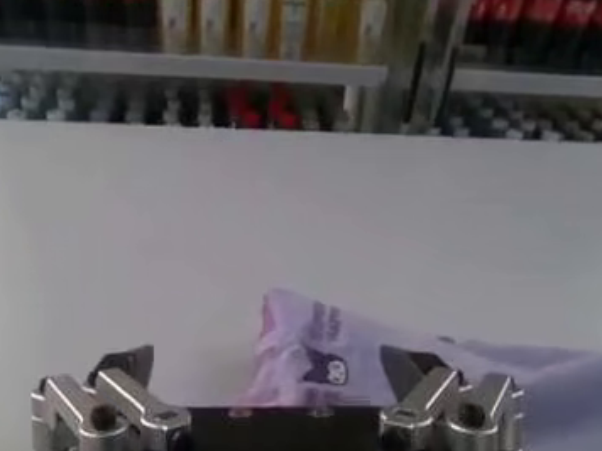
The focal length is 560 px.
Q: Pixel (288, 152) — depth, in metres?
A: 0.509
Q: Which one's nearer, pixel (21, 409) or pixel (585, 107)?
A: pixel (21, 409)
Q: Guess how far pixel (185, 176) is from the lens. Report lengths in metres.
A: 0.448
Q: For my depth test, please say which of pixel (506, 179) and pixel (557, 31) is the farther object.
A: pixel (557, 31)
